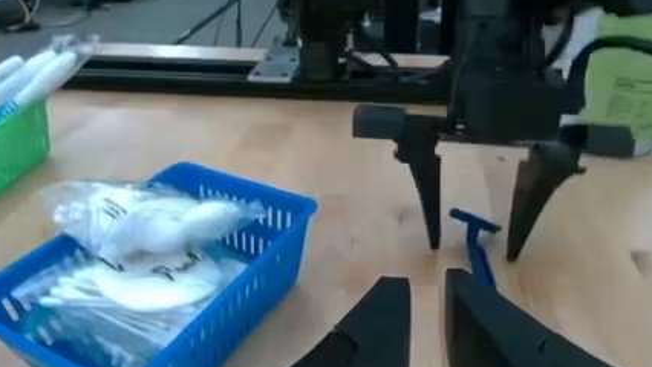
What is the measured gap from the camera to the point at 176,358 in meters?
0.221

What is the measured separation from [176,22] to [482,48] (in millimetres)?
3994

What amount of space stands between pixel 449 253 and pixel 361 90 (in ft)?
0.894

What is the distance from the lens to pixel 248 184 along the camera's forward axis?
1.044 feet

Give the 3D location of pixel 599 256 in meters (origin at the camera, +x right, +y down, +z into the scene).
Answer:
(0.193, 0.051, 0.330)

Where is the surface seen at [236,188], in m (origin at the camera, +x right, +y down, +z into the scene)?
(-0.056, 0.004, 0.323)

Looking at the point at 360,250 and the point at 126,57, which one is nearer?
the point at 360,250

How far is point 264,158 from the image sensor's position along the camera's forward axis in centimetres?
46.7

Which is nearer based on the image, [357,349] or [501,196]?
[357,349]

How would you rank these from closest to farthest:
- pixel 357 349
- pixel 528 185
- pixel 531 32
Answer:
pixel 357 349 < pixel 531 32 < pixel 528 185

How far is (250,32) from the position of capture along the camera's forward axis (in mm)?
3585

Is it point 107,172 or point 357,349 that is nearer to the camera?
point 357,349

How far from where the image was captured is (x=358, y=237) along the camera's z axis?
361 mm

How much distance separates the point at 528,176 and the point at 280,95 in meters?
0.335

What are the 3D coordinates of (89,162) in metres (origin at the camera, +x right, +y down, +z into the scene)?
(-0.211, -0.018, 0.469)

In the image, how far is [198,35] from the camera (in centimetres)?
360.4

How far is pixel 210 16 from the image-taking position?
4.040 meters

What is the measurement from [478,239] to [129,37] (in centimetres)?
373.0

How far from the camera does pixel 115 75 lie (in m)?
0.614

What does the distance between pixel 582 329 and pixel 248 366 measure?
194mm

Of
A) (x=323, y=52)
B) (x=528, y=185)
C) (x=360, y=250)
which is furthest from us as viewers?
(x=323, y=52)

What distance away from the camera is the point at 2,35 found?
144.83 inches

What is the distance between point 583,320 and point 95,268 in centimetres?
27.4
